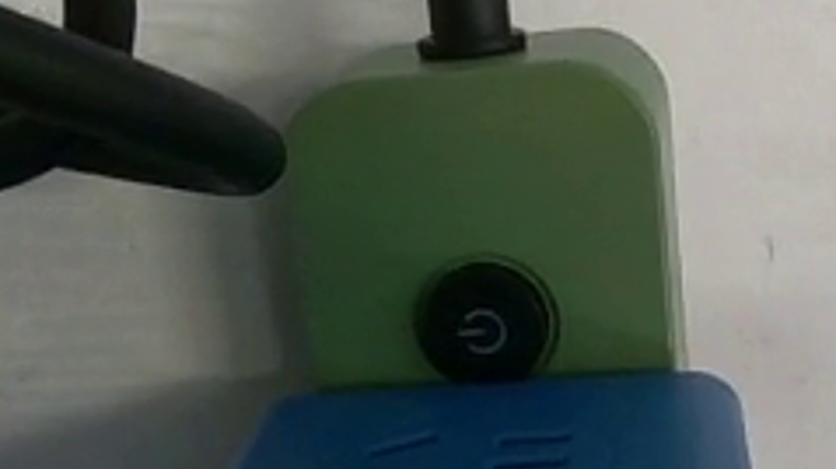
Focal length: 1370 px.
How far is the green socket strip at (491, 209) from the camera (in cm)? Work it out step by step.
Real span ~ 4.4 cm
Endpoints: (292, 223), (669, 197)
Span in the image = sqrt((669 - 292)**2 + (223 - 197)**2) = 378 px
Distance from the camera = focal length * real span / span in the image = 1370 * 4.4 / 378 = 15.9 cm
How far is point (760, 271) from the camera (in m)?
0.250
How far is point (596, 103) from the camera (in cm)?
15.4
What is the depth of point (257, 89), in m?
0.178
